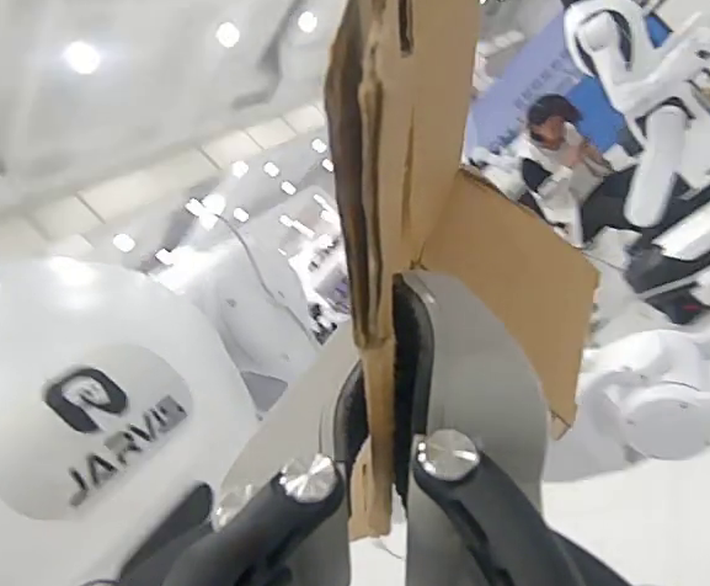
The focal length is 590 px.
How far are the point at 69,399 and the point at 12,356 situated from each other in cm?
3.4

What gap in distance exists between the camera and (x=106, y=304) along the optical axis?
0.317 m

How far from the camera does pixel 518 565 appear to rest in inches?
2.73

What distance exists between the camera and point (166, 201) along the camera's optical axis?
5.935 metres

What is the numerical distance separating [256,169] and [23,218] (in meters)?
2.362

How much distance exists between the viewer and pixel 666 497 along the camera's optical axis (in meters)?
1.731

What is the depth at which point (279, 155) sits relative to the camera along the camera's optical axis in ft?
21.695

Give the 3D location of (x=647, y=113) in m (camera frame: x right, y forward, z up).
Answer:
(1.213, 2.402, 0.726)

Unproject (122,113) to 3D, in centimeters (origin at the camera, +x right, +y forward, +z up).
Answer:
(-214.7, 562.2, 168.9)

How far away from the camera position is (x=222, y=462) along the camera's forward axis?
310 mm

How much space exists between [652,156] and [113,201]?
481.2 cm

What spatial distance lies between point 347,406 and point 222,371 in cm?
25.8

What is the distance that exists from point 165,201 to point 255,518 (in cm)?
619.1

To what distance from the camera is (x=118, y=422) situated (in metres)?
0.261

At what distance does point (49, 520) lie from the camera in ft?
0.729

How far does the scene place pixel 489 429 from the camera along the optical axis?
0.305ft

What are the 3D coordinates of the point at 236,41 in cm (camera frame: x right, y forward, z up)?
(-110.0, 585.8, 246.0)
